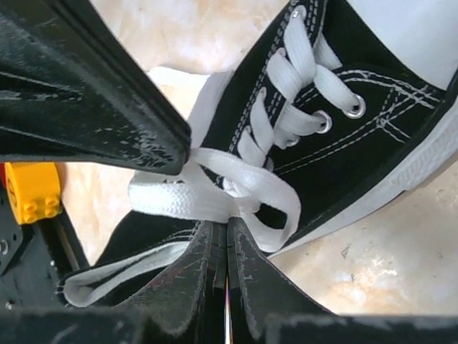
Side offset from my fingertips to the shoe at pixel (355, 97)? Best guess: 4.7 cm right.
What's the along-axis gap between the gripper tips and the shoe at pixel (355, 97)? The shoe at pixel (355, 97) is 4.0 cm ahead.
